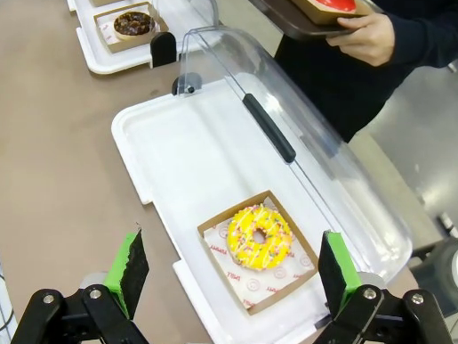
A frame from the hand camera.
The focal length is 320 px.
- A graduated filter darkens the photo progressively toward its top edge. Which of the yellow donut at (254, 255) or the chocolate donut at (133, 23) gets darkened more?
A) the yellow donut
B) the chocolate donut
- B
- With the origin at the yellow donut at (254, 255) and x increasing to the left in the image, is the chocolate donut at (133, 23)'s x coordinate positive or negative?
A) positive
B) negative
- A
- Moving leftward in the image from the chocolate donut at (133, 23), is the gripper heading toward or away from the yellow donut at (254, 255)?
A) away from
B) toward
- A
